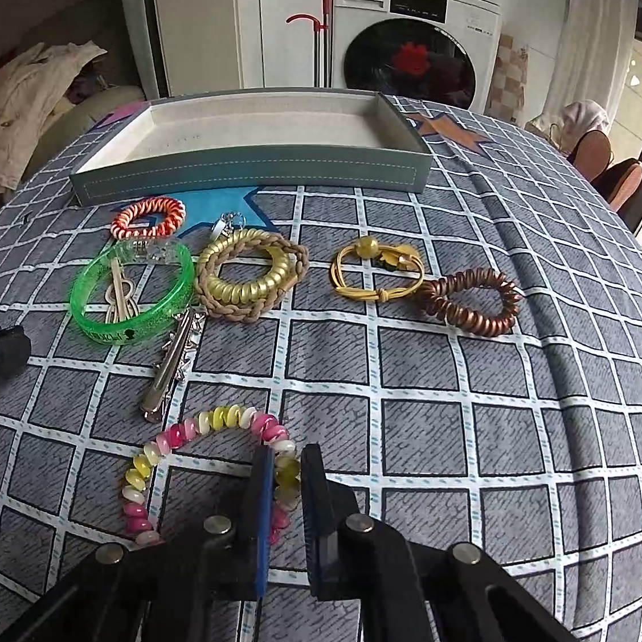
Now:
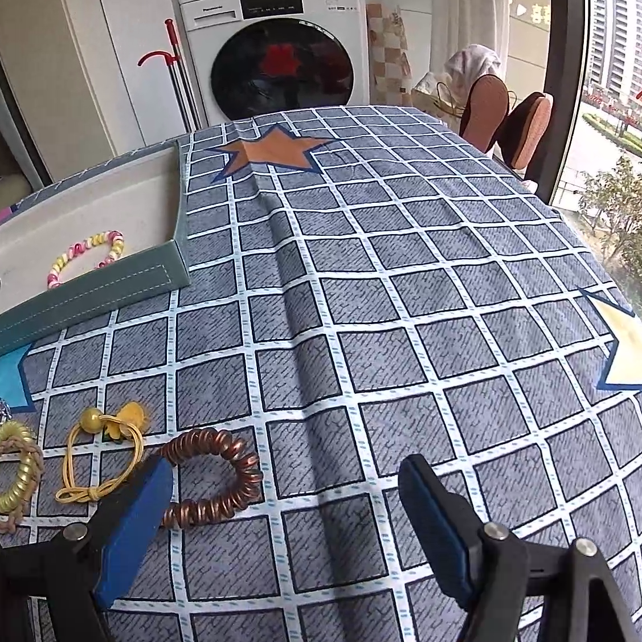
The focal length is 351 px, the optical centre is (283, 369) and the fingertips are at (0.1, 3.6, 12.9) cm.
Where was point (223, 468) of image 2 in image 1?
[486, 304]
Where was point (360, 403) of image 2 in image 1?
[556, 297]
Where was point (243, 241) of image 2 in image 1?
[455, 182]
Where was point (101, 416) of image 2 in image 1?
[379, 245]
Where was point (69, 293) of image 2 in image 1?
[316, 155]
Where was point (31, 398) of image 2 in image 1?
[271, 222]
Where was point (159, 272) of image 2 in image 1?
[409, 172]
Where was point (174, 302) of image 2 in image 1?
[414, 200]
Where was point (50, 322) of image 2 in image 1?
[287, 173]
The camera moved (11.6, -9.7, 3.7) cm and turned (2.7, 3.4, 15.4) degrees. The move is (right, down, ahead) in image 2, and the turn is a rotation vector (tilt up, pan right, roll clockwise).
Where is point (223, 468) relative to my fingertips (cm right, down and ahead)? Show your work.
In image 1: (486, 304)
Lens distortion: too large to triangulate
Estimated depth ≈ 14.5 cm
Right of the camera ≈ -2.6 cm
Down from the camera ≈ 4.3 cm
Offset = (right, down, depth) − fingertips = (-2.6, 4.3, 14.5) − (0.1, 3.6, 12.9) = (-2.7, 0.7, 1.6) cm
Between the fingers? maybe
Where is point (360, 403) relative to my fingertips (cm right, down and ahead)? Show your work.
In image 1: (556, 297)
Lens distortion: too large to triangulate
Estimated depth ≈ 15.1 cm
Right of the camera = (x − centre x) × depth ÷ focal length = (360 − 283) × 15.1 ÷ 351 = 3.3 cm
Down from the camera = (y − centre y) × depth ÷ focal length = (403 − 369) × 15.1 ÷ 351 = 1.5 cm
Offset = (right, down, depth) − fingertips = (3.3, 1.5, 15.1) − (0.1, 3.6, 12.9) = (3.2, -2.1, 2.2) cm
Between the fingers? no
